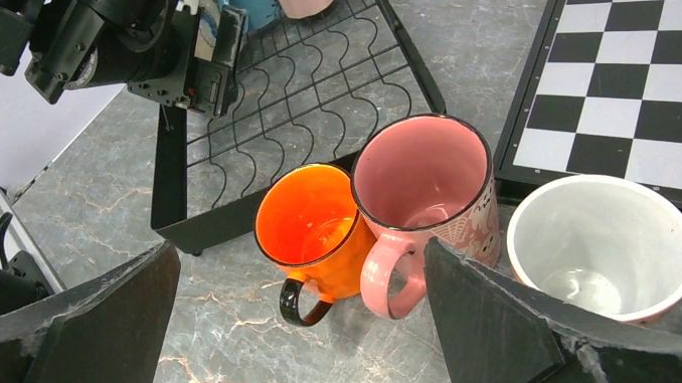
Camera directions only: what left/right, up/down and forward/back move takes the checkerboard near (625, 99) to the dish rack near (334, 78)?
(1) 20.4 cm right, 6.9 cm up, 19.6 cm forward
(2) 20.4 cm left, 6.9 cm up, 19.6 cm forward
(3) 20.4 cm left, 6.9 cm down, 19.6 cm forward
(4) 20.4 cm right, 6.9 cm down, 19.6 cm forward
(2)
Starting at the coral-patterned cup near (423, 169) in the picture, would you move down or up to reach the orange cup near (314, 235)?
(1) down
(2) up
(1)
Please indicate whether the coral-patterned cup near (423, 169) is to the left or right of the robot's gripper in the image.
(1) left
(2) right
(2)
